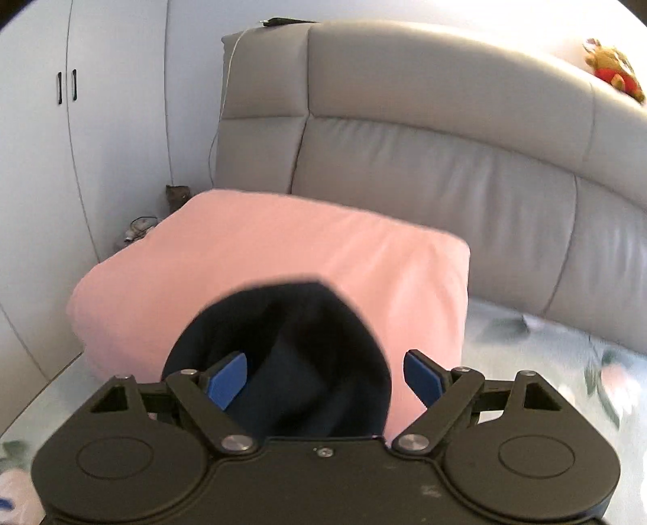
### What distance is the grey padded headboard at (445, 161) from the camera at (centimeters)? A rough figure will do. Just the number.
57

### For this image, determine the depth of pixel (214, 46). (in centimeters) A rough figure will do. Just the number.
88

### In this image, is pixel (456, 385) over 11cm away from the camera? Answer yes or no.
No.

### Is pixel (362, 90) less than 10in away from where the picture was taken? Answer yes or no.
No.

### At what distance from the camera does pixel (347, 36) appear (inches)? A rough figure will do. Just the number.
21

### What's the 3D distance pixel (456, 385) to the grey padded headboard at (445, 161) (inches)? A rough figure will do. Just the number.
24

